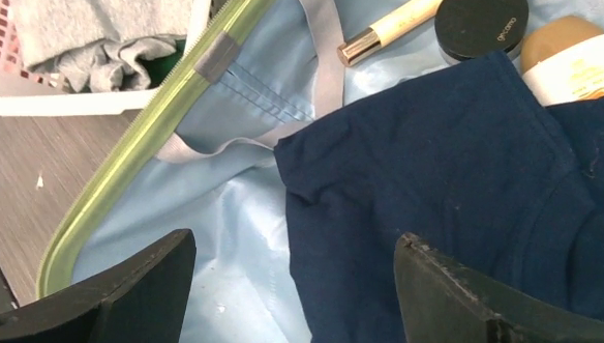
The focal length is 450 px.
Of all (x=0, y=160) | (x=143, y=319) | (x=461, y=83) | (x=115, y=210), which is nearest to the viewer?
(x=143, y=319)

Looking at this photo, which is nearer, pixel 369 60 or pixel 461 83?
pixel 461 83

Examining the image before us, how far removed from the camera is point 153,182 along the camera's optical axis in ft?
1.050

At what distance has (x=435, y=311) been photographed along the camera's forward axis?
0.105 m

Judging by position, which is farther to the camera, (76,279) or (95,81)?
(95,81)

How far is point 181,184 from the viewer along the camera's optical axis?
0.334 metres

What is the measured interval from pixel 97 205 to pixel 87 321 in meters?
0.246

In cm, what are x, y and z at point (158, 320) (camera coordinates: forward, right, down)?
(11.3, -3.7, 3.8)

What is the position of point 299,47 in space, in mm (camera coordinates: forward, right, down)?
(331, -2, -91)

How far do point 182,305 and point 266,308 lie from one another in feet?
0.735

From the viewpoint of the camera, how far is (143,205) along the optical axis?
32.5cm

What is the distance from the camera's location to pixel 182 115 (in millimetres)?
301

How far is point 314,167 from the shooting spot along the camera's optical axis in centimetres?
33.5

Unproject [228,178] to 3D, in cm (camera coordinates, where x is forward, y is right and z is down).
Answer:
(35.5, -5.9, 0.6)

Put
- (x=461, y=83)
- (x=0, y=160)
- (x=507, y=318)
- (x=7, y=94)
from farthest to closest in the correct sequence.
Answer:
(x=0, y=160), (x=7, y=94), (x=461, y=83), (x=507, y=318)

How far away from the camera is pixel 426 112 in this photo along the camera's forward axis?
0.975 feet

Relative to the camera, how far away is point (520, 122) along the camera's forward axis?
0.266 meters

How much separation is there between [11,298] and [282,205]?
1.127ft

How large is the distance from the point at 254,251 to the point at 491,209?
177 millimetres

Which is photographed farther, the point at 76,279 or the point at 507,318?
the point at 76,279

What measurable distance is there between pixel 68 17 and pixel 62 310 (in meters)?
0.385

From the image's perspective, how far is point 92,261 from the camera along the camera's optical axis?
0.322 metres

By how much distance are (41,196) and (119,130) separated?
124 mm
